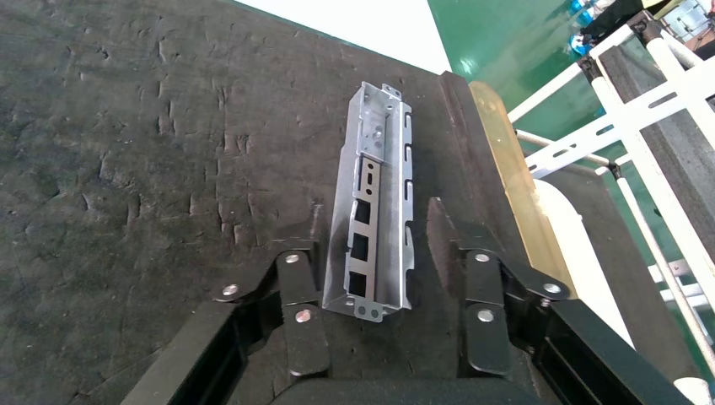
Prompt: Find the depth of point (73,386). (Unit: m)
Response: 0.108

Prompt: Which has the lower depth value, point (422,250) or point (83,380)?
Response: point (83,380)

Prompt: Going by depth from the camera, is point (30,276) the nearer one relative to point (442,149)?
Response: Yes.

